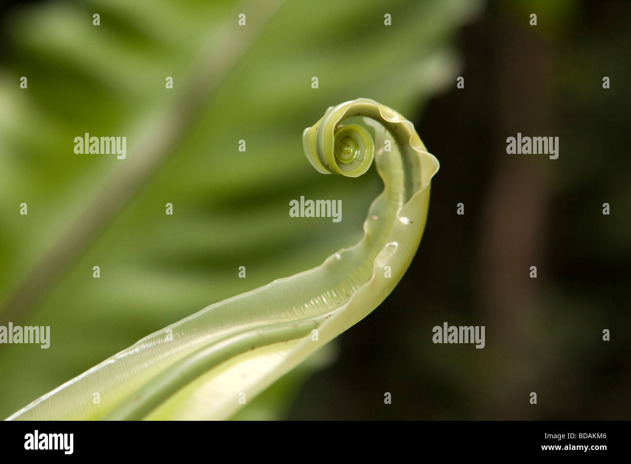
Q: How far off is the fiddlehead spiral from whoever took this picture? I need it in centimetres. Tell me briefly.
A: Estimated at 23.4 cm.
